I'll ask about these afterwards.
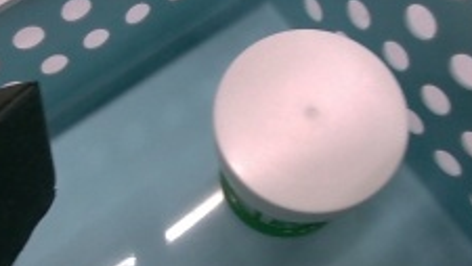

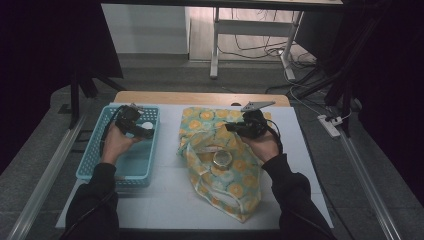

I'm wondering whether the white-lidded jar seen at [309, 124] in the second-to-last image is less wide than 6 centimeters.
yep
